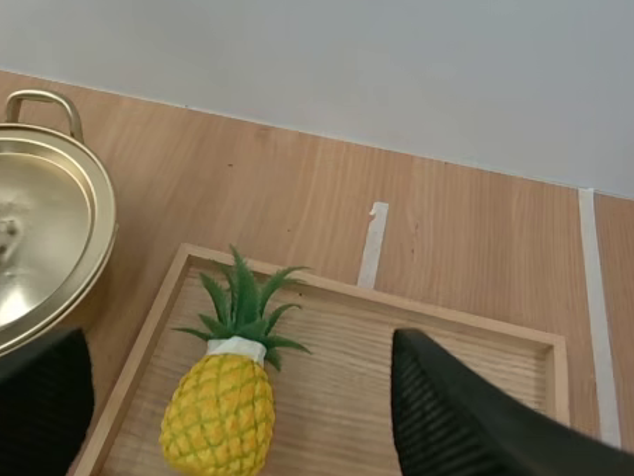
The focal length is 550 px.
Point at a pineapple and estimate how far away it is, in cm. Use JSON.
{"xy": [219, 414], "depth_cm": 26.8}
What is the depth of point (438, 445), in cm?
8.5
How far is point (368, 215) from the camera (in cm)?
42.3
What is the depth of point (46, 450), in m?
0.096
